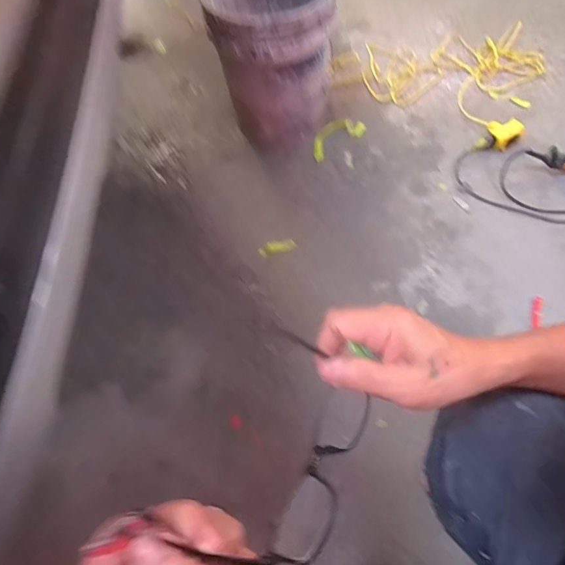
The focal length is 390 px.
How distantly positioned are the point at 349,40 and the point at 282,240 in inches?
30.99

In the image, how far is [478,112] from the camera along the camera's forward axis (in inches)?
43.37

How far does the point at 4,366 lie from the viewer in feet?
0.985

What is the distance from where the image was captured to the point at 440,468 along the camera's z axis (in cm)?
38.4

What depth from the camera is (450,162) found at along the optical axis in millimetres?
1001

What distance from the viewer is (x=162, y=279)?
953 mm

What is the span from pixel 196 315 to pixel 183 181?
1.174ft

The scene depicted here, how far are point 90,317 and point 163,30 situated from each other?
1094 mm

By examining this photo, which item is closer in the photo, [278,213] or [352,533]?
[352,533]

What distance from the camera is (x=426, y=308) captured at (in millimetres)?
816

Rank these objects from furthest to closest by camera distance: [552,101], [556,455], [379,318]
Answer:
[552,101] > [556,455] > [379,318]

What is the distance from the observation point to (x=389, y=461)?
0.643 metres

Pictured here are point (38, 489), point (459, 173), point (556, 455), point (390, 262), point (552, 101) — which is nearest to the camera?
point (556, 455)

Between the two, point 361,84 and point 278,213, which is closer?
point 278,213

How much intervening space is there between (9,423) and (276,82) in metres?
0.850

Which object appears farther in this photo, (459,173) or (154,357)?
(459,173)

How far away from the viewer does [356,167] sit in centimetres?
103.6

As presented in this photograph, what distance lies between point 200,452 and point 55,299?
45.4 centimetres

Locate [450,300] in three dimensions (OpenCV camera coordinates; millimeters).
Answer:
(362, 39, 816)

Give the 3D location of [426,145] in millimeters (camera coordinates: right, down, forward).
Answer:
(386, -364, 1044)

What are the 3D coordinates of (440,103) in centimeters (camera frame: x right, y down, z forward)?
(44.7, -50.2, 110.1)

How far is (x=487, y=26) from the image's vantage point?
1.288 metres

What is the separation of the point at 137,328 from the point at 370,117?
2.734 ft
